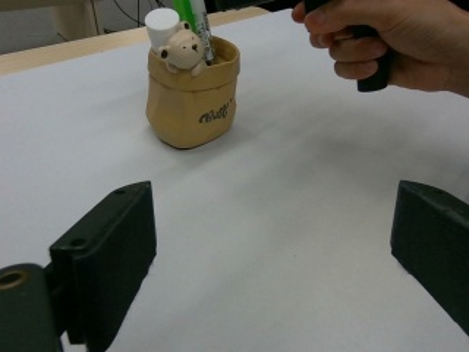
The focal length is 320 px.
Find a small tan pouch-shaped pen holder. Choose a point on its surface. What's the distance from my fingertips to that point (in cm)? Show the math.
Where the fingertips would meet: pixel (275, 197), depth ≈ 11.4 cm
Small tan pouch-shaped pen holder: pixel (191, 101), depth ≈ 25.9 cm
Forward = object depth − fingertip depth = 25.9 − 11.4 = 14.5 cm
Right of the fingertips ≈ -5.7 cm
Down from the fingertips ≈ -6.8 cm
Total distance = √(forward² + right² + down²) = √(14.5² + (-5.7)² + (-6.8)²) = 17.0 cm
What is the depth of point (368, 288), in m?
0.21
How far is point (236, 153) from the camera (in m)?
0.30
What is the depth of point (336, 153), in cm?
31.8
